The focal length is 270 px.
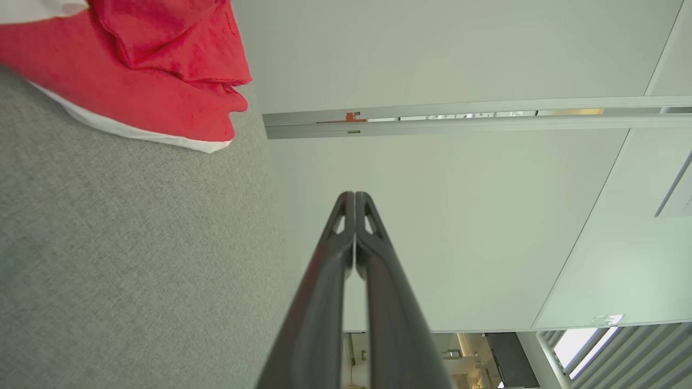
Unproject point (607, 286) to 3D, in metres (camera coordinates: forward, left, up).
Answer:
(1.029, -1.076, -0.417)

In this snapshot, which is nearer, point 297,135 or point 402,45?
point 402,45

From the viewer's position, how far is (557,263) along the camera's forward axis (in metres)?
0.960

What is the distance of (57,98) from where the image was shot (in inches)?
4.42

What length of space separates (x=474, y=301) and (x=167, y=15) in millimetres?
1283

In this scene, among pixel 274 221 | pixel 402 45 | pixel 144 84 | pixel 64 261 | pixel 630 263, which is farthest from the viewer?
pixel 630 263

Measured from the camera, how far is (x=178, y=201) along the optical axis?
202 millimetres

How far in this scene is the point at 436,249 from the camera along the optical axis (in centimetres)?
93.6

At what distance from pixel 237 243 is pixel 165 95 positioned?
0.559ft

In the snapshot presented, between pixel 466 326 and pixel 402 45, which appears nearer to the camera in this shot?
pixel 402 45

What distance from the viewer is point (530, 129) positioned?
69.7cm

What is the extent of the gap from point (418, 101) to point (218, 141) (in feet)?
1.810

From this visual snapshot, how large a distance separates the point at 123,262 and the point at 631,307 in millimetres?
1705

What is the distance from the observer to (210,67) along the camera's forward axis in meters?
0.208

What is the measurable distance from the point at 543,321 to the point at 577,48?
1.154m

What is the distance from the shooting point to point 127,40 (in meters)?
0.140

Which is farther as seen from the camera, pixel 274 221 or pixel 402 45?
pixel 402 45

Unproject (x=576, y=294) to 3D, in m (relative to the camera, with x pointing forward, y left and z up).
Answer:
(1.052, -0.958, -0.452)

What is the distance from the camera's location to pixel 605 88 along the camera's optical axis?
627 mm

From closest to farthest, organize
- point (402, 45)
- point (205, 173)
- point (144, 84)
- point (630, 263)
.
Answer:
point (144, 84)
point (205, 173)
point (402, 45)
point (630, 263)

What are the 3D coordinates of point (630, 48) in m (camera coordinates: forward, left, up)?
(0.569, -0.661, 0.319)

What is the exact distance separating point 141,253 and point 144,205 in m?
0.031

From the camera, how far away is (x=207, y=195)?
0.239m
